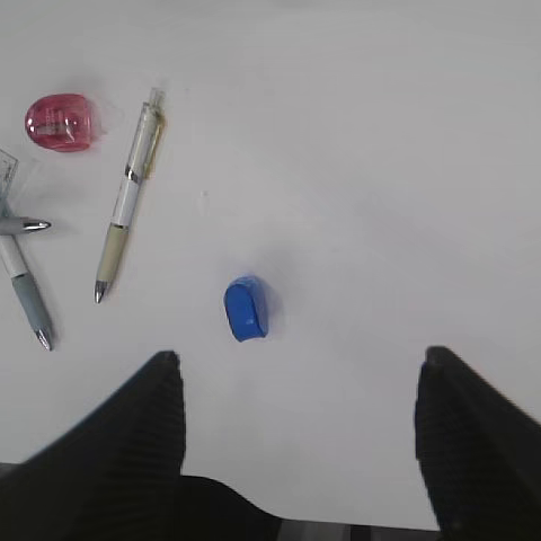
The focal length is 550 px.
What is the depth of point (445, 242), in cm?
35.2
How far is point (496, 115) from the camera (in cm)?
34.7
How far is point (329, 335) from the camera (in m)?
0.36
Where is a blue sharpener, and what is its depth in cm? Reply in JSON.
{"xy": [246, 310], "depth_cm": 33.4}
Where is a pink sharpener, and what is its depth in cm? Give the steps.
Position in the image: (59, 120)
Edges: (25, 122), (91, 122)
Apparent size = 91 − 25 = 66 px
Physical size ≈ 4.2 cm
Depth = focal length × physical size / apparent size = 550 × 4.2 / 66 = 35.0 cm
